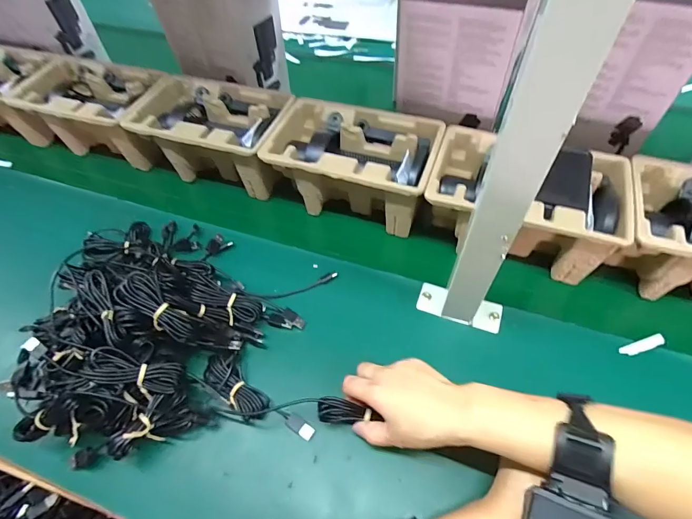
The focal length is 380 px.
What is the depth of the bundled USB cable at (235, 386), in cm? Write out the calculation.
Edge pixels: (213, 354), (256, 418)
Real span ≈ 8.5 cm
Span in the image = sqrt((256 - 213)^2 + (418 - 354)^2) = 77 px
Depth = focal length * real span / span in the image = 380 * 8.5 / 77 = 41.9 cm
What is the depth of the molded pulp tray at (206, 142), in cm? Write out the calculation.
Edge pixels: (121, 119), (259, 149)
Real span ≈ 22.3 cm
Span in the image = sqrt((259 - 121)^2 + (149 - 119)^2) = 141 px
Depth = focal length * real span / span in the image = 380 * 22.3 / 141 = 60.1 cm
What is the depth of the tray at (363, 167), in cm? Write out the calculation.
Edge pixels: (262, 143), (426, 184)
Real span ≈ 24.4 cm
Span in the image = sqrt((426 - 262)^2 + (184 - 143)^2) = 169 px
Depth = focal length * real span / span in the image = 380 * 24.4 / 169 = 54.9 cm
